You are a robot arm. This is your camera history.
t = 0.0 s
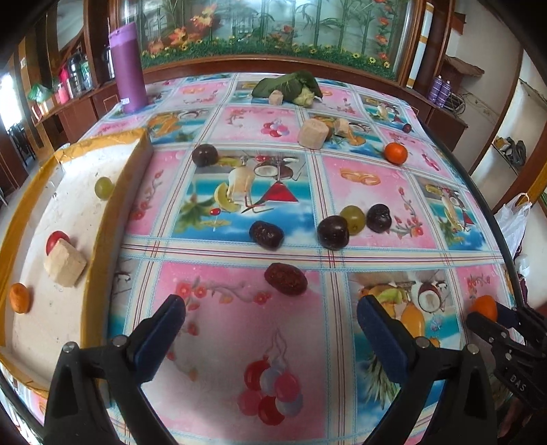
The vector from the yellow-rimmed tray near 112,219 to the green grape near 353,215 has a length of 7.8 in.
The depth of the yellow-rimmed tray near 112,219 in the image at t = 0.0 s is 5.3 in.
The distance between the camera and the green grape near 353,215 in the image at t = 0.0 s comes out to 6.5 in.
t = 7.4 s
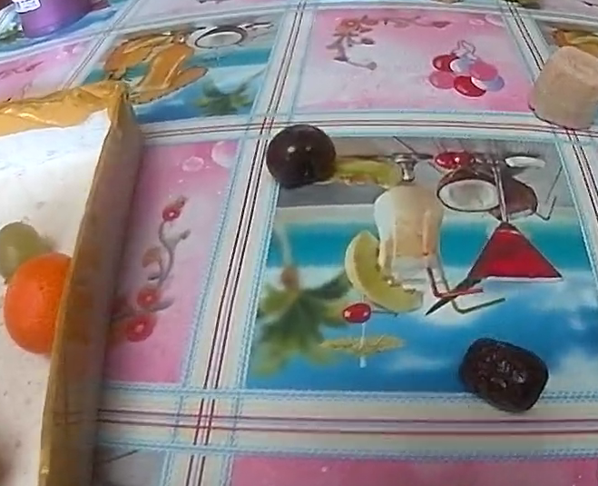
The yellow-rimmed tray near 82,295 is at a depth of 6.5 in.
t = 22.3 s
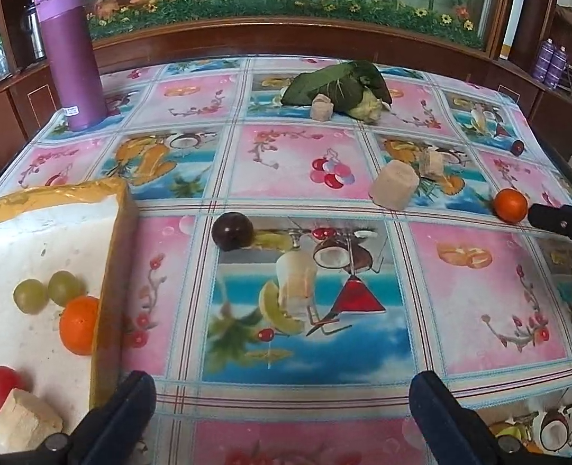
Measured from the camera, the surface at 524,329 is 7.2 in away.
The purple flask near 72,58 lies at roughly 11.9 in from the camera.
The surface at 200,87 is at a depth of 16.7 in.
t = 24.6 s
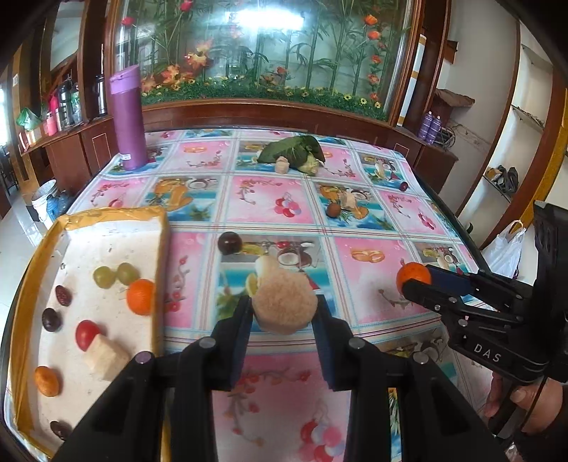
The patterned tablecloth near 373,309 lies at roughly 8.6 in from the camera.
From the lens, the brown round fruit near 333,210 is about 12.1 in away.
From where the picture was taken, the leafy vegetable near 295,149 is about 15.2 in away.
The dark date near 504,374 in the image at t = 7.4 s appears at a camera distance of 5.8 in.
